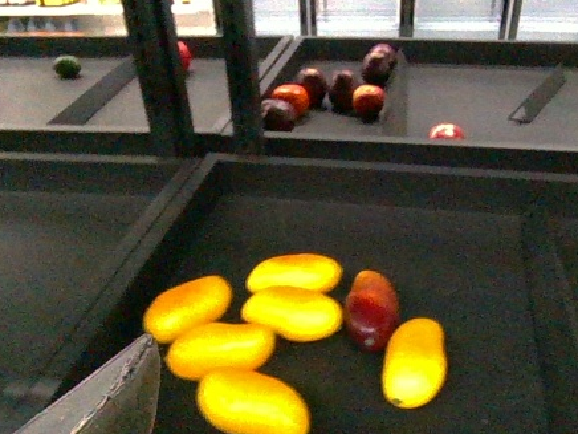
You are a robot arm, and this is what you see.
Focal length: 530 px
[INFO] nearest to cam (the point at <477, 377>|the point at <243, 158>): The point at <477, 377>
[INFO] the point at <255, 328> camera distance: 61.3 cm
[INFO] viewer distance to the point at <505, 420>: 52.1 cm
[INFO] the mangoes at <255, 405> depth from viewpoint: 51.6 cm
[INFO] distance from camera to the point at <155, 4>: 84.5 cm
